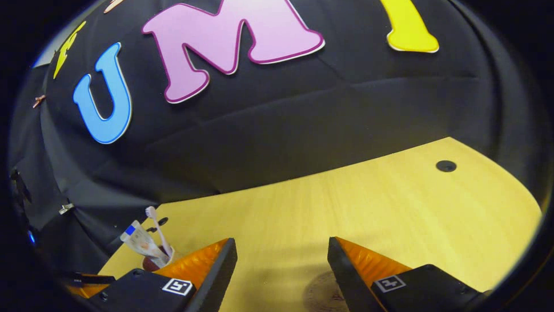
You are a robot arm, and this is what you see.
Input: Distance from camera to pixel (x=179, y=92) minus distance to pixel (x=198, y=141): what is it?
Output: around -8.3 cm
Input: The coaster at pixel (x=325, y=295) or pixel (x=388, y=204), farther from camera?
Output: pixel (x=388, y=204)
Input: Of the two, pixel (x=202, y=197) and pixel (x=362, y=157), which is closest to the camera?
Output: pixel (x=362, y=157)
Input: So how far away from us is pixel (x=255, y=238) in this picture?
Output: around 32.1 cm
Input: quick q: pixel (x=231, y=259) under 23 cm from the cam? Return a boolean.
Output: true
